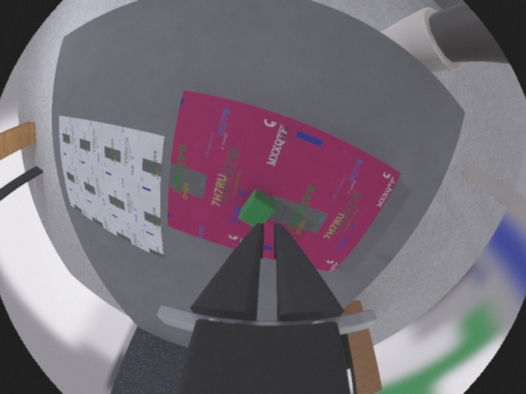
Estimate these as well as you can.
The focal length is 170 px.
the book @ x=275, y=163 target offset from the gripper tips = 5 millimetres to the right, then 28 millimetres up, then 55 millimetres forward
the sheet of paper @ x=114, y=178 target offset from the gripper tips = 226 millimetres to the left, then 9 millimetres up, then 80 millimetres forward
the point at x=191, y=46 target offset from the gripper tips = 79 millimetres to the left, then 152 millimetres up, then 74 millimetres forward
